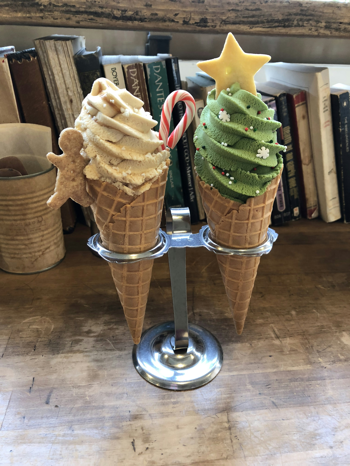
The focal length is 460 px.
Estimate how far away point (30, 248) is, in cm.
57.8
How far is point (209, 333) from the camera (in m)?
0.500
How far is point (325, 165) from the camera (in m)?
0.641
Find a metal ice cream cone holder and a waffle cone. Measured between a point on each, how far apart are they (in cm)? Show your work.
Metal ice cream cone holder: at (178, 337), depth ≈ 46.3 cm
Waffle cone: at (129, 238), depth ≈ 40.1 cm
Difference across the image ≈ 10.9 cm
Depth difference = 46.3 - 40.1 = 6.2 cm
Straight-line distance = sqrt(difference across the image^2 + depth difference^2) = sqrt(10.9^2 + 6.2^2) = 12.5 cm
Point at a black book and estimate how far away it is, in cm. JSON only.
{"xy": [182, 142], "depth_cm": 61.7}
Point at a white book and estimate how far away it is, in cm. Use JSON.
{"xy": [316, 127], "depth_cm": 62.7}
